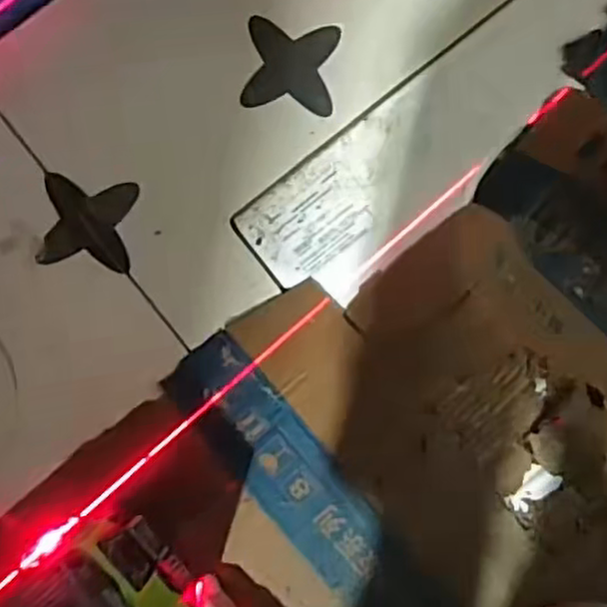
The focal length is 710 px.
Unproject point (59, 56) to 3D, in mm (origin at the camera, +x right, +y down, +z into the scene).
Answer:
(-199, -205, 602)

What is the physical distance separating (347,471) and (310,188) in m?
0.223

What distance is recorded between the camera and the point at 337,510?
1.804ft

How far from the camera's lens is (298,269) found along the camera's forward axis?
1.836ft

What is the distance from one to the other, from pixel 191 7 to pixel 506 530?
55.0 cm

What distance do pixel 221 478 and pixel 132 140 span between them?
0.322m

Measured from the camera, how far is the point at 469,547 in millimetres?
541

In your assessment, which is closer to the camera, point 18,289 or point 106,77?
point 18,289

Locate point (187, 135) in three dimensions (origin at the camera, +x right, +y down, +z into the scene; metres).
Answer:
(-0.113, -0.168, 0.714)

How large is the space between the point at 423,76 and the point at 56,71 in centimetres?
30.3

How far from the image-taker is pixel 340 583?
1.799 feet

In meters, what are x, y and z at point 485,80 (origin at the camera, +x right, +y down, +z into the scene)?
(0.147, -0.180, 0.554)

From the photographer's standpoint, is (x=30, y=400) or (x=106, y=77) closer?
(x=30, y=400)

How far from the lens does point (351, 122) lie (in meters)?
0.554

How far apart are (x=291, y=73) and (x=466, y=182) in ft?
0.537

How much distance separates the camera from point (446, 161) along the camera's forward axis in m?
0.559

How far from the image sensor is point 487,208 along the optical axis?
0.582 m

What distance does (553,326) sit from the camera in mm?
589

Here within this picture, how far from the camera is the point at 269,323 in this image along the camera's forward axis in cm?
55.8

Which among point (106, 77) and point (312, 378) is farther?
point (106, 77)

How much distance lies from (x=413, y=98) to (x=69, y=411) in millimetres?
379
